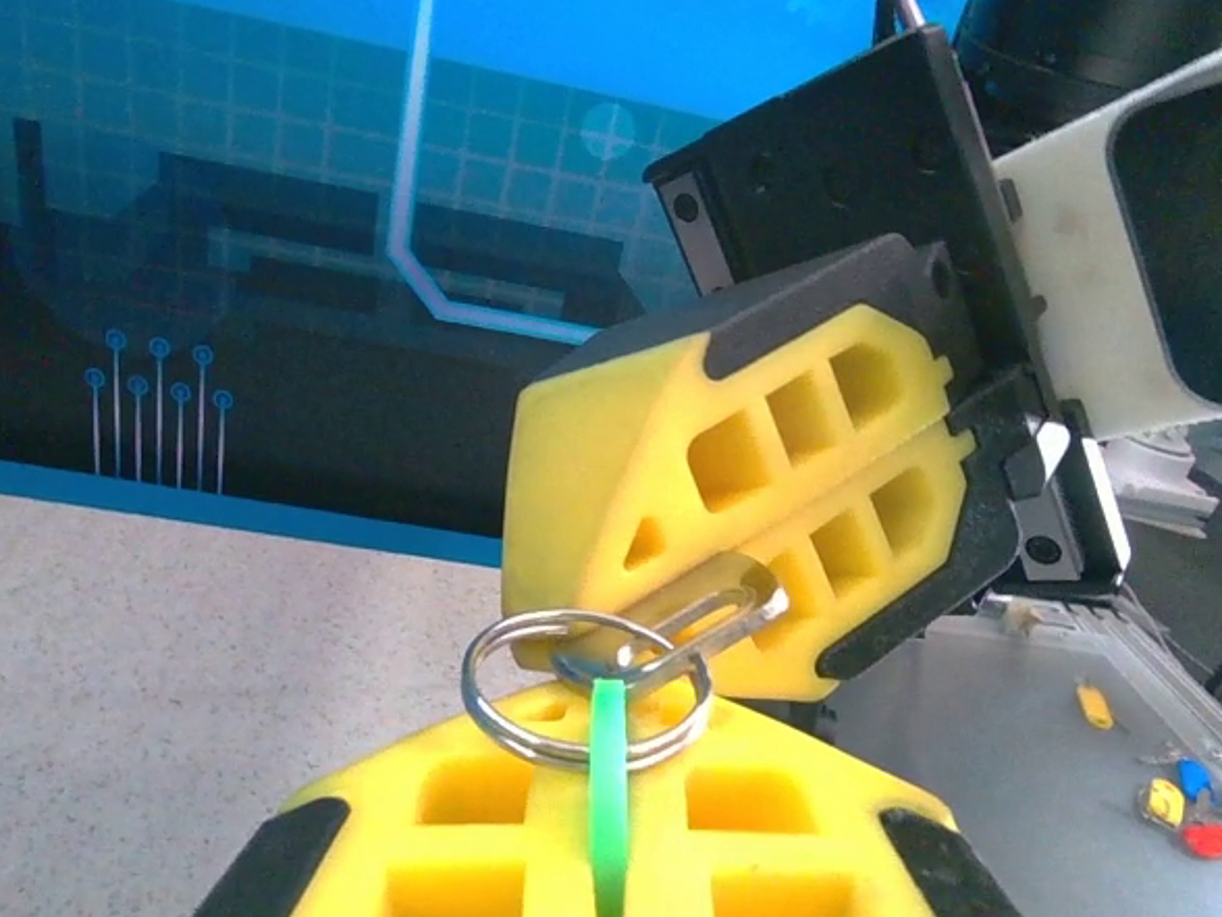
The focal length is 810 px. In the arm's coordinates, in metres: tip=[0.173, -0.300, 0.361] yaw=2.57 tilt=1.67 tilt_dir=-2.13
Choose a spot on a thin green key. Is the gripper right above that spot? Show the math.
Thin green key: at (607, 816)
Spot straight below the gripper: (609, 718)
Gap right in the image ≈ -0.004 m
Gap up in the image ≈ -0.027 m
Image right, in the arm's axes = (cos(yaw), sin(yaw)) = (cos(2.57), sin(2.57)) = (-0.841, 0.541)
Image up, in the arm's axes = (-sin(yaw), cos(yaw)) = (-0.541, -0.841)
Move = gap right × image right + gap up × image up = -0.004 × (-0.841, 0.541) + (-0.027) × (-0.541, -0.841) = (0.018, 0.021) m
New position = tip + move = (0.173, -0.300) + (0.018, 0.021) = (0.191, -0.279) m
Distance to move = √(0.018² + 0.021²) = 0.028 m
Lined up (within 0.02 m)? 0.028 ≥ 0.02, so no
